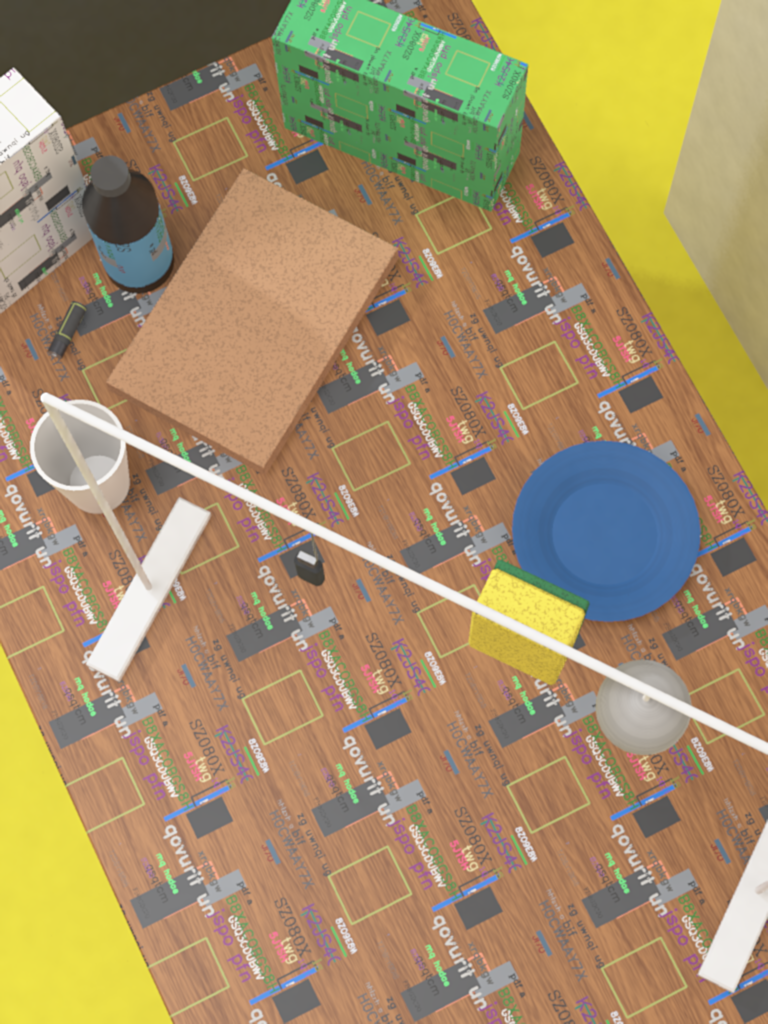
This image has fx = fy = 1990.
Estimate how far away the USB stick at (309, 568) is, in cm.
128.8
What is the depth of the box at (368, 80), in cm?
176.0
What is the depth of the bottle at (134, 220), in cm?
160.8
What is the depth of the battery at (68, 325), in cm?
175.4
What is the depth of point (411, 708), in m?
1.63
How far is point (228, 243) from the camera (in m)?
1.72
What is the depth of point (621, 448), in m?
1.67
